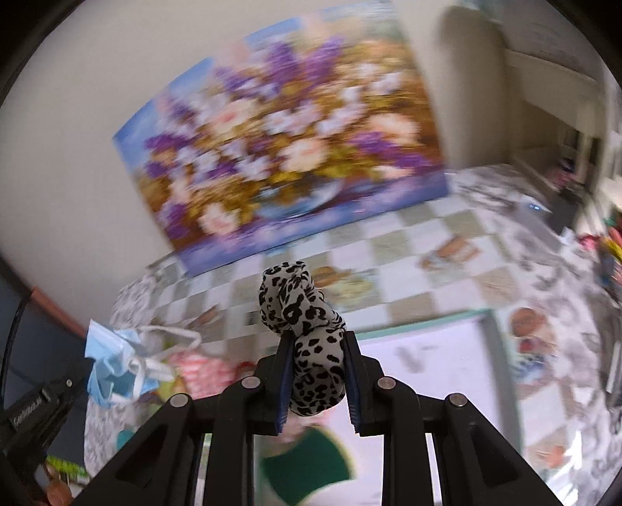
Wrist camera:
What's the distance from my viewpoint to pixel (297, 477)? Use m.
It's about 0.189 m away.
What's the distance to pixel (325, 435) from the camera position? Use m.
The camera is 0.214 m from pixel (325, 435).
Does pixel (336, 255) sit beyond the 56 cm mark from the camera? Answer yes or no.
no
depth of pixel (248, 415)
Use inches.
Depth: 2.6 in.
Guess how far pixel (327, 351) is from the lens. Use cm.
Approximately 10.0 cm.
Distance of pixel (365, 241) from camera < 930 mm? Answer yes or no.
yes
